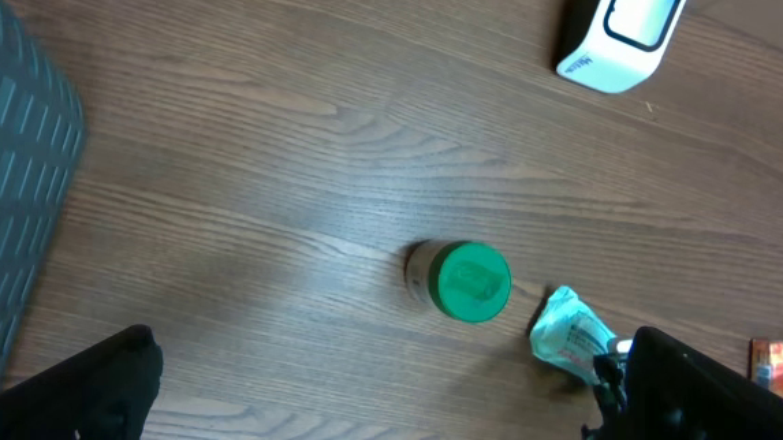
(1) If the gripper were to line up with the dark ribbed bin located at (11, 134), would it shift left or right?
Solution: Left
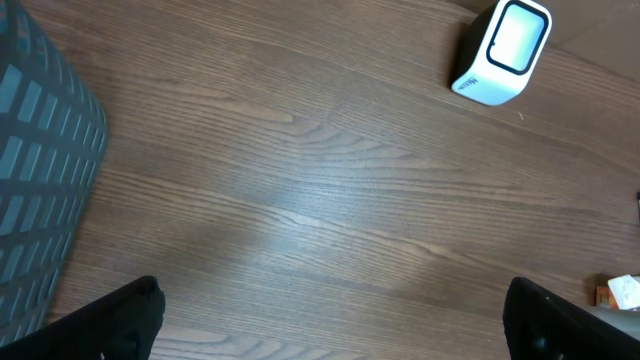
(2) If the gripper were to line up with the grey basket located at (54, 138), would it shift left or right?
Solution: Left
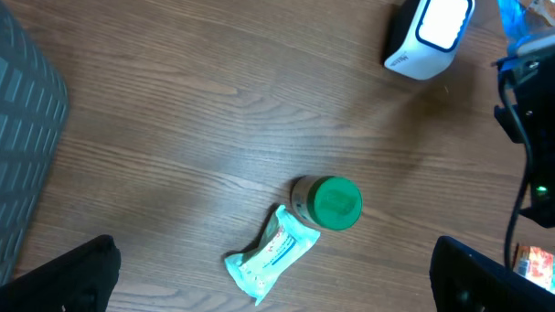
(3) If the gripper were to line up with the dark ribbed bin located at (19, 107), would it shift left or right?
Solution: Left
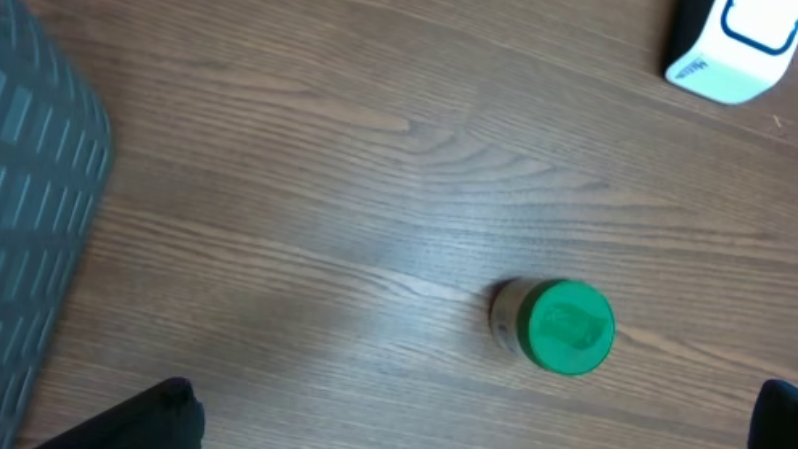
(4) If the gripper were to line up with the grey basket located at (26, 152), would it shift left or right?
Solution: Left
